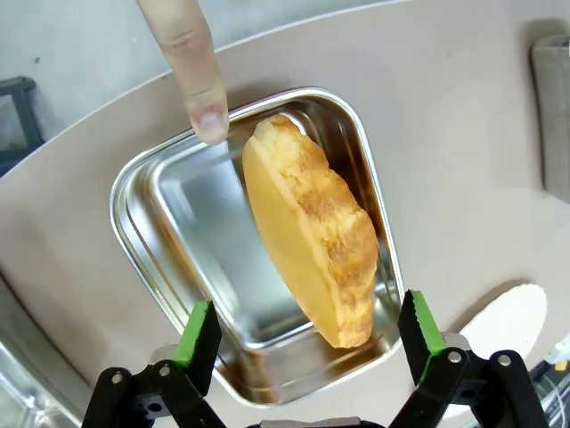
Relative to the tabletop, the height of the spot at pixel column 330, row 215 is 6 cm.
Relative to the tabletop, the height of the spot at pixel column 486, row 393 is 15 cm.
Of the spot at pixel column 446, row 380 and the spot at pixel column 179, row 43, the spot at pixel column 446, row 380 is higher.
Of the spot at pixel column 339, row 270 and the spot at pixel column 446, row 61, the spot at pixel column 446, row 61 is lower.
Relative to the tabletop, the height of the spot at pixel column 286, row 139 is 5 cm.
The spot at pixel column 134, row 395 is 12 cm above the tabletop.
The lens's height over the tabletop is 19 cm.
